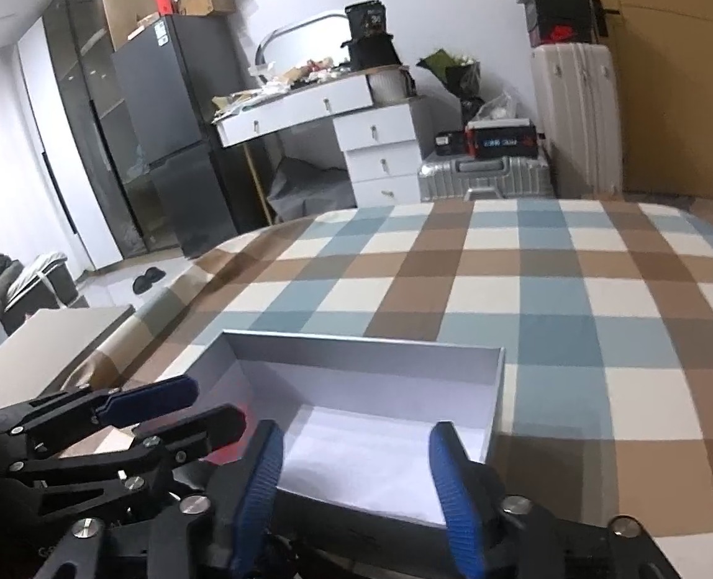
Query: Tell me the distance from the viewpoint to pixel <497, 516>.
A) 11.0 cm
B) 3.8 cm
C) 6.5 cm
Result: C) 6.5 cm
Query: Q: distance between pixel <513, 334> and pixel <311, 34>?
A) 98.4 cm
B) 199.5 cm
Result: B) 199.5 cm
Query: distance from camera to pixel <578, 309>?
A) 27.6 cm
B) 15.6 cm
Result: A) 27.6 cm
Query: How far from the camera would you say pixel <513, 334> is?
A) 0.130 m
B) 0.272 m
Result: B) 0.272 m
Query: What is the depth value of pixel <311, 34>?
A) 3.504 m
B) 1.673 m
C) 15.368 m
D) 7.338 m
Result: B) 1.673 m
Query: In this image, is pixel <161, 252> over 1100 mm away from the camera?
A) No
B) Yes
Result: B) Yes
